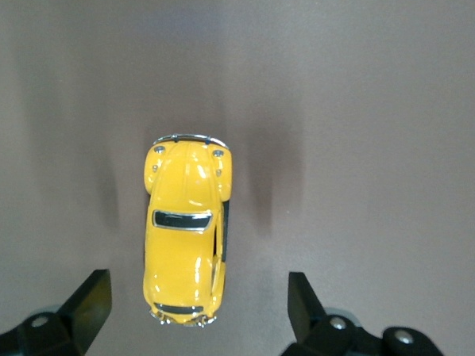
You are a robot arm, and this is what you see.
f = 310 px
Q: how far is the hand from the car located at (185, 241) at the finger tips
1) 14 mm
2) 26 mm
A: 2)
